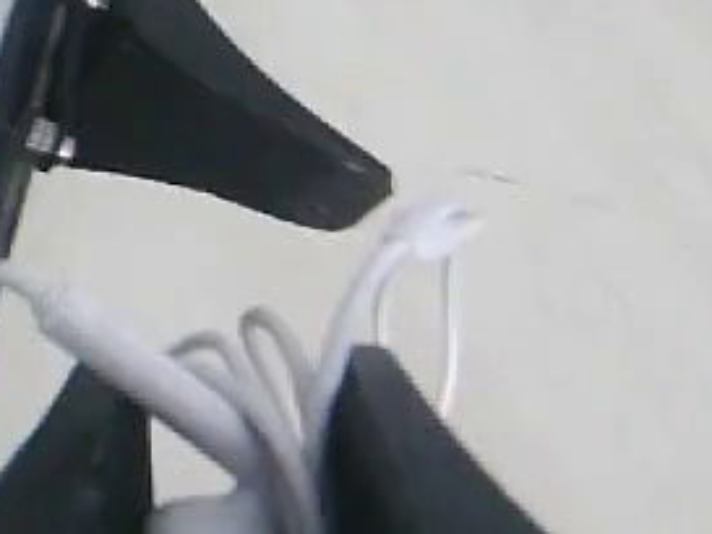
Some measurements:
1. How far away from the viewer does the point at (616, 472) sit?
About 52.4 cm
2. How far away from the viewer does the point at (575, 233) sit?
About 59.0 cm
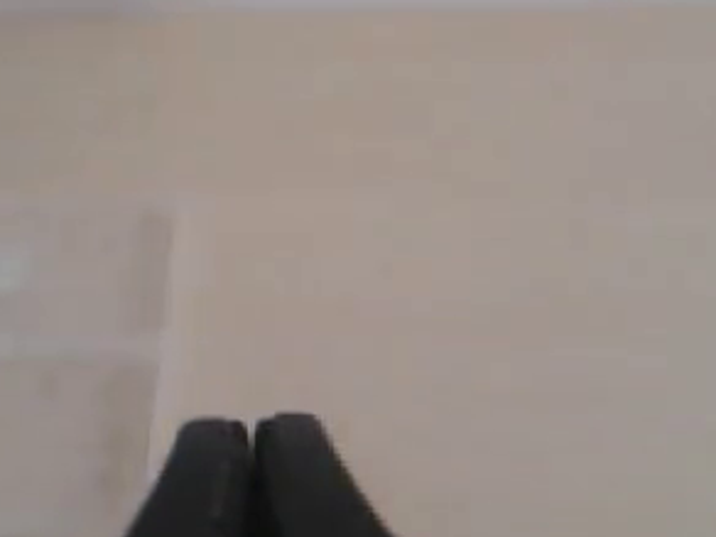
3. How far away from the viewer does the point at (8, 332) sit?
About 52.4 cm
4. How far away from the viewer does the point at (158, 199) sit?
About 58.1 cm
